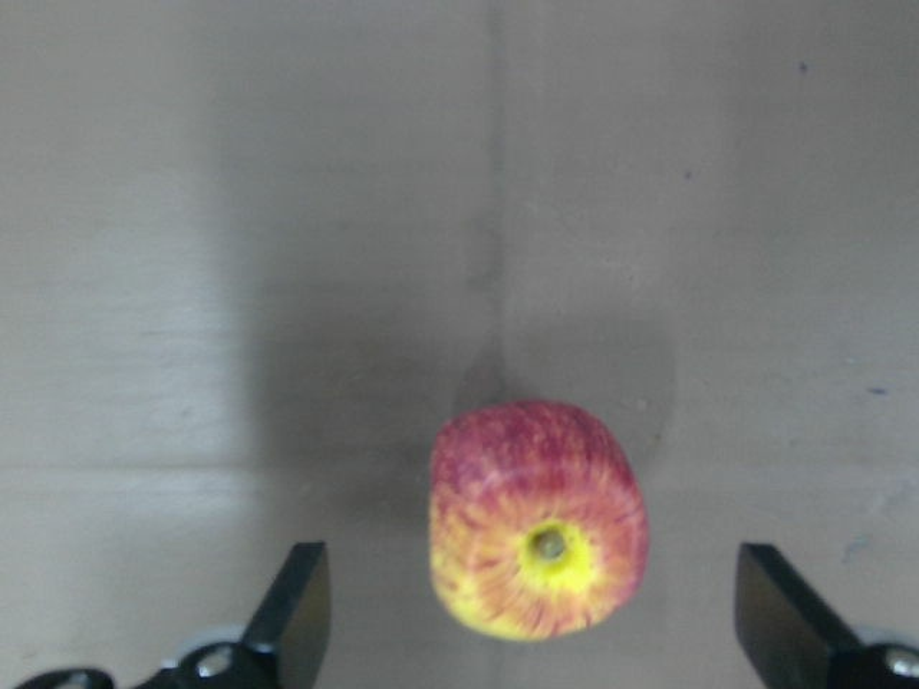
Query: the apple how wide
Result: about 6.0 centimetres
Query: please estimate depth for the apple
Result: about 18.1 centimetres
